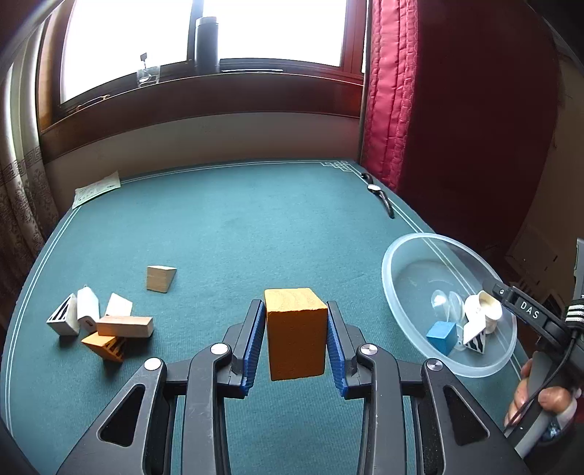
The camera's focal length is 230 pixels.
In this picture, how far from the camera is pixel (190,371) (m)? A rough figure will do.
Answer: 0.06 m.
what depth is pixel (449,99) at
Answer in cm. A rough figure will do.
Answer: 33 cm.
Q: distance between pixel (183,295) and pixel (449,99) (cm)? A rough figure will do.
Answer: 63 cm.
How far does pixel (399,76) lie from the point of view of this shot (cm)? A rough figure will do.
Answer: 34 cm.
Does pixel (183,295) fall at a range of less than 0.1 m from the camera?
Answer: No.
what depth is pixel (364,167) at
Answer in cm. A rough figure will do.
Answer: 57 cm.
